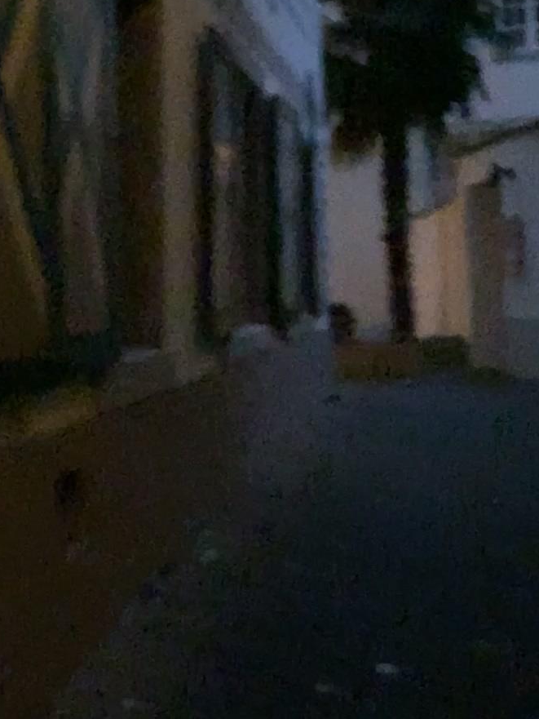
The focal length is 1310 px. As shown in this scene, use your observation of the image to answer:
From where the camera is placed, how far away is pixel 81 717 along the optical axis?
3.71 metres

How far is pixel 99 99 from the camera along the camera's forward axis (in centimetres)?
428

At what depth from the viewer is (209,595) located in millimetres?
4964

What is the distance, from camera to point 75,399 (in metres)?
4.20

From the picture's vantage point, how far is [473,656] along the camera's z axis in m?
4.37

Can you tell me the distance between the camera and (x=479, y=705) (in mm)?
3934

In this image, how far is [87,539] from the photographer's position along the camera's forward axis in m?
4.44
